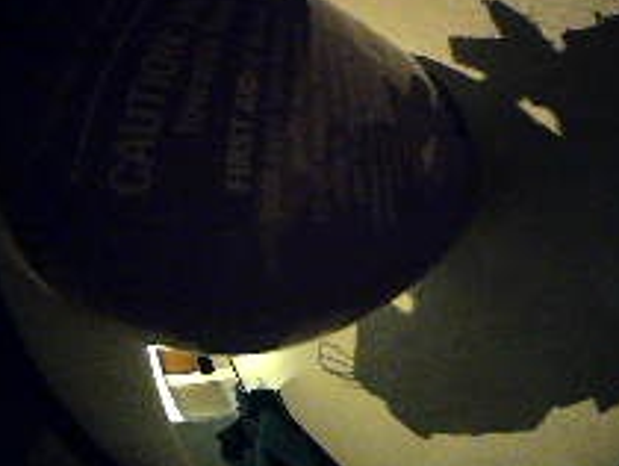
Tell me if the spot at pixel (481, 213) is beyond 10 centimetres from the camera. No
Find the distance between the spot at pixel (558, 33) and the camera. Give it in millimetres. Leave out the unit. 18
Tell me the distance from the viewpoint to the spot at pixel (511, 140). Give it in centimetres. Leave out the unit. 4.5
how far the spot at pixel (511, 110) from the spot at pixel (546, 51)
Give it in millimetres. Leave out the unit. 26
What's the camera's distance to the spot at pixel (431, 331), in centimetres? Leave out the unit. 8.4
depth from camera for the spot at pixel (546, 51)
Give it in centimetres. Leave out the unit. 2.4
